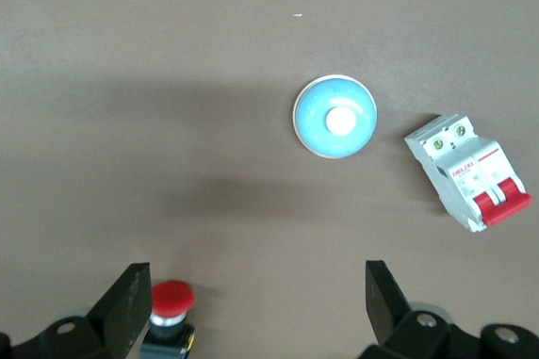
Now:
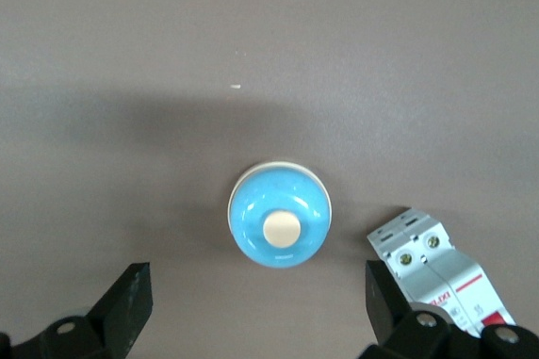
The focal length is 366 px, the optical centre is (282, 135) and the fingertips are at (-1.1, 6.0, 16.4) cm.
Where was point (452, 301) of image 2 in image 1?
[474, 168]
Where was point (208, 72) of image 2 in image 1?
[275, 3]
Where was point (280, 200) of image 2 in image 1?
[338, 101]
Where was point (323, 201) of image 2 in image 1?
[372, 103]
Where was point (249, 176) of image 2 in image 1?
[311, 85]
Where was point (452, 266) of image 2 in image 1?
[475, 147]
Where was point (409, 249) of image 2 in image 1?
[441, 137]
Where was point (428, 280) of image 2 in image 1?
[455, 157]
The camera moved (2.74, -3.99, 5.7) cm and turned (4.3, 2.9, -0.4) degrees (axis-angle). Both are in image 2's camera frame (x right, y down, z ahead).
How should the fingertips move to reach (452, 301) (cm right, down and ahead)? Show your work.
In image 1: (474, 168)
Lens distortion: small
Without the rotation = (474, 168) rotated by (-4.3, -2.9, 0.4) degrees = (452, 196)
Shift in y = 196 - 301 = -105 px
Pixels from centre = 196 - 135 = 61 px
Depth = (focal length · move down - pixels from centre · move ahead) / shift = (366 · (-3.99) - 61 · 5.7) / (-105) = (-1460.34 - 347.7) / (-105) = -1808.04 / (-105) = 17.2 cm
Right of the camera = (x - centre x) · depth / focal length = (452 - 282) · 17.2 / 366 = 8.0 cm
Down from the camera = (y - centre y) · depth / focal length = (301 - 135) · 17.2 / 366 = 7.8 cm
From the fingertips = (right, down, depth) - fingertips = (8.0, 7.8, 17.2) - (-1.1, 6.0, 16.4) = (9.1, 1.8, 0.8) cm
Would the fingertips close on that exact spot? no
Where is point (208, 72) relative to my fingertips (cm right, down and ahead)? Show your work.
In image 1: (275, 3)
Lens distortion: small
Without the rotation = (275, 3) rotated by (-4.3, -2.9, 0.4) degrees = (258, 33)
Shift in x = 258 - 208 = 50 px
Pixels from centre = 258 - 282 = -24 px
Depth = (focal length · move right - pixels from centre · move ahead) / shift = (366 · 2.74 - (-24) · 5.7) / 50 = (1002.84 - (-136.8)) / 50 = 1139.64 / 50 = 22.8 cm
Right of the camera = (x - centre x) · depth / focal length = (208 - 282) · 22.8 / 366 = -4.6 cm
Down from the camera = (y - centre y) · depth / focal length = (72 - 135) · 22.8 / 366 = -3.9 cm
From the fingertips = (right, down, depth) - fingertips = (-4.6, -3.9, 22.8) - (-1.1, 6.0, 16.4) = (-3.5, -9.9, 6.4) cm
Would the fingertips close on that exact spot? no
